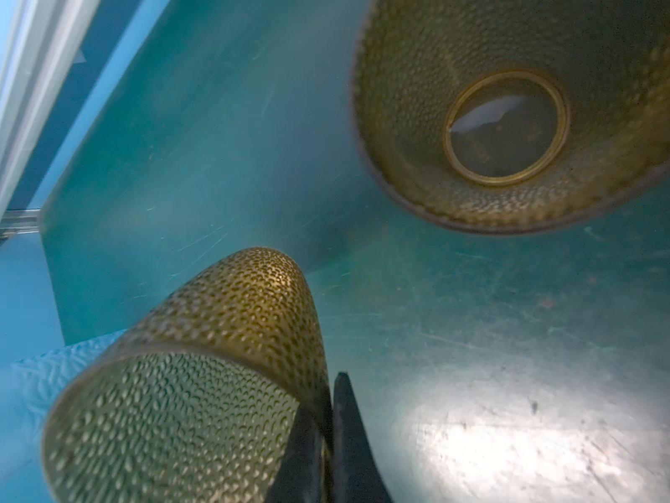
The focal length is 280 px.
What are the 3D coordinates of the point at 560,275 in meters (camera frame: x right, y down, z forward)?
(0.096, 0.009, 0.129)

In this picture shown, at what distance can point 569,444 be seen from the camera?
0.137 m

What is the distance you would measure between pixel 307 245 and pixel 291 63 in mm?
113

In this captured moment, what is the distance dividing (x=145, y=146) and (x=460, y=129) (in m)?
0.301

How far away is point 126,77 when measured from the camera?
0.281 m

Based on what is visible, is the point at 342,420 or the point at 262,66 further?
the point at 262,66

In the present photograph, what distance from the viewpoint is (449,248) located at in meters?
0.149

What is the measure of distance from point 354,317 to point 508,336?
0.265 ft

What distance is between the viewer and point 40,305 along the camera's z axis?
0.480 meters

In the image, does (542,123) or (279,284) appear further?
(542,123)

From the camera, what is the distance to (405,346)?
0.168 m

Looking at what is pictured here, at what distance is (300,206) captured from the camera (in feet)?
0.625

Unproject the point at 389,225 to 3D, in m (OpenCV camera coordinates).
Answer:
(0.030, -0.015, 0.162)

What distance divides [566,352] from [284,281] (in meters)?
0.126

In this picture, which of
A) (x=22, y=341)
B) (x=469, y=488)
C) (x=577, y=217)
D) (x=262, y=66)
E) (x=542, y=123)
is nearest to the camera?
(x=577, y=217)

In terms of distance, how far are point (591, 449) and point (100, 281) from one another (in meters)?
0.498

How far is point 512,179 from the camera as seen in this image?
129mm

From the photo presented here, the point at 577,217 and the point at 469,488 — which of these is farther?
the point at 469,488

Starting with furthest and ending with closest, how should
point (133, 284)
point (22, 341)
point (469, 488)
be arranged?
point (22, 341), point (133, 284), point (469, 488)

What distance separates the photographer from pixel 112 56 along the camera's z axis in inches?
10.56

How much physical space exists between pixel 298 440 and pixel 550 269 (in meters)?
0.124

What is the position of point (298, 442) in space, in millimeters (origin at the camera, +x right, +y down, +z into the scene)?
(-9, 40, 67)

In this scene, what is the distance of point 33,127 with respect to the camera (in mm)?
255
